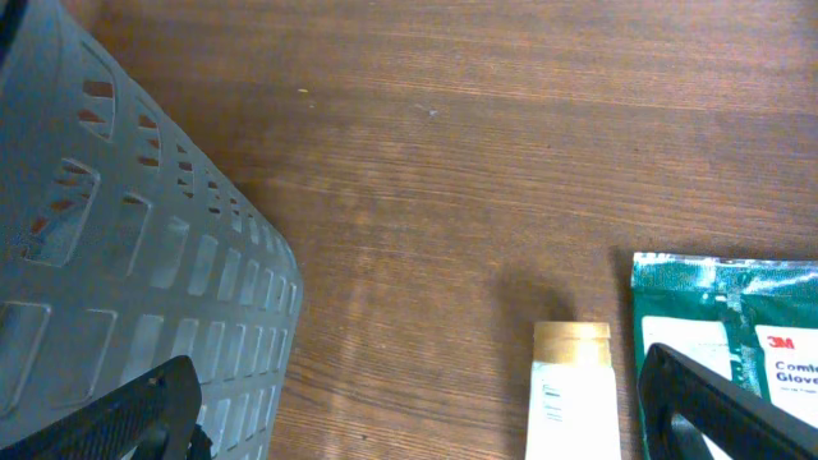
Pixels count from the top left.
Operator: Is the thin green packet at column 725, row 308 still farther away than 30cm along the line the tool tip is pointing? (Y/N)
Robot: N
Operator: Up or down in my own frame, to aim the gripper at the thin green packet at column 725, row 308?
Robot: down
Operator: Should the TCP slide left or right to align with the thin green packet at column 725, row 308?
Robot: right
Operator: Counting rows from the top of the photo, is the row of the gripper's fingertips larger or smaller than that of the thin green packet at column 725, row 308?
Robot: larger
